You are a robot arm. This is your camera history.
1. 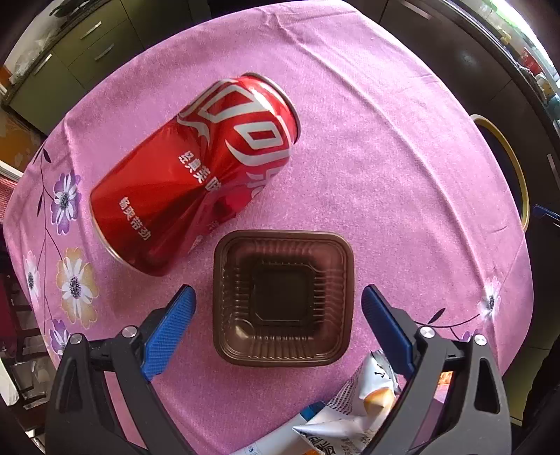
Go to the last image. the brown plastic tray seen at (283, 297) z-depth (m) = 0.125
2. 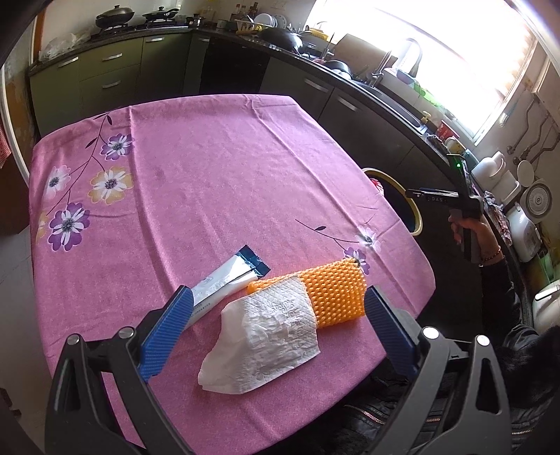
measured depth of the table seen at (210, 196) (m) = 0.268
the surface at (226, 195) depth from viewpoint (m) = 0.277
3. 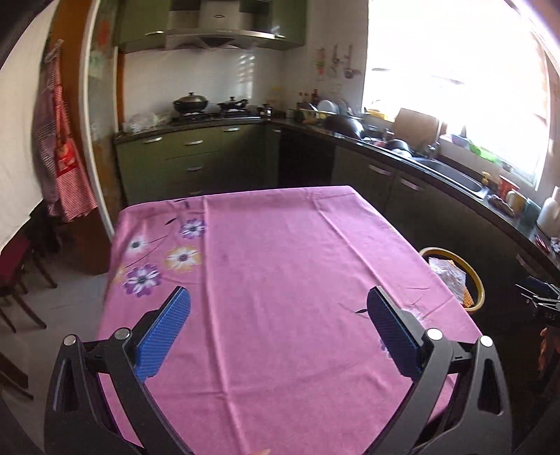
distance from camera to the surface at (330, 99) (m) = 1.639
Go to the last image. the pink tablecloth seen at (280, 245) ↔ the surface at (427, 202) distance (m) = 0.689
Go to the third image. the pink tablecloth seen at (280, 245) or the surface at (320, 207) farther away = surface at (320, 207)
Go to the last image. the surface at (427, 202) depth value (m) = 0.713
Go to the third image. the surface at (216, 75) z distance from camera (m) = 1.686
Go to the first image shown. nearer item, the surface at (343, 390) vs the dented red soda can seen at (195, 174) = dented red soda can seen at (195, 174)
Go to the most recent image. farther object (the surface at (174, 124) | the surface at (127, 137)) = surface at (174, 124)
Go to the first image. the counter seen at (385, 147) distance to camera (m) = 0.144
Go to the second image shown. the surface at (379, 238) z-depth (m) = 0.329
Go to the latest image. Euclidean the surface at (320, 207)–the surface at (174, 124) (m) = 1.603
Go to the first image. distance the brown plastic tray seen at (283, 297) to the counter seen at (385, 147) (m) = 0.134
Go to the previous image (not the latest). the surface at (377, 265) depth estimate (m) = 0.296
